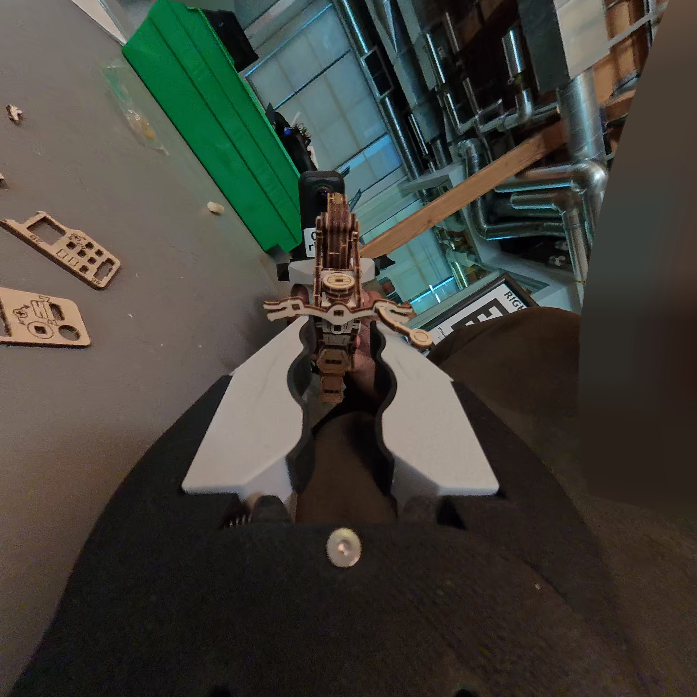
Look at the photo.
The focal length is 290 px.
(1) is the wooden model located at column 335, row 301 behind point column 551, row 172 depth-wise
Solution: No.
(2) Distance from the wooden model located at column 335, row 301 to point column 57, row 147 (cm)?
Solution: The distance is about 19 centimetres.
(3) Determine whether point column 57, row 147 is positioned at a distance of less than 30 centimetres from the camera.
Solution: Yes.
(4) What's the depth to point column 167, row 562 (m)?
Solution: Its depth is about 0.05 metres.
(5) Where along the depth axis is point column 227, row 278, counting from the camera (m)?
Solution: About 0.28 metres.
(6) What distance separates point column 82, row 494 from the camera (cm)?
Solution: Depth: 9 centimetres.
